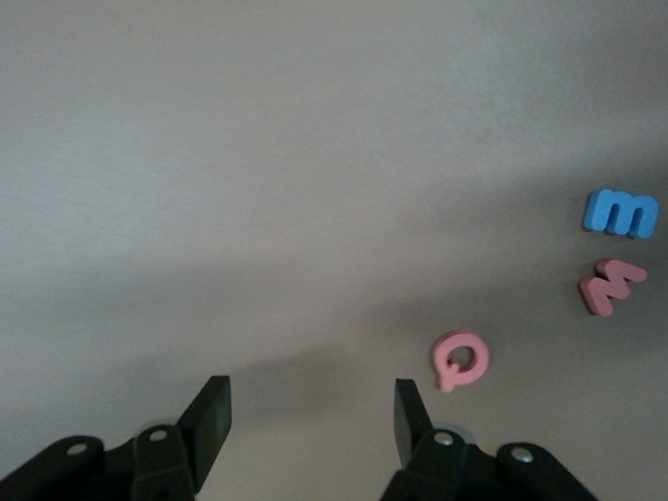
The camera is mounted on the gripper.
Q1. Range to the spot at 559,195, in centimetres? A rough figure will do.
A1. 24 centimetres

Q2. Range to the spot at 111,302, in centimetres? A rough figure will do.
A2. 25 centimetres

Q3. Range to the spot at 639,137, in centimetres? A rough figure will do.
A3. 23 centimetres

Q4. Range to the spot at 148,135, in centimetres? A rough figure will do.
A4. 23 centimetres

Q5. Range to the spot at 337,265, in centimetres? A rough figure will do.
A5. 24 centimetres

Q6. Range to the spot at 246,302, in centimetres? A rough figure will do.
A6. 25 centimetres

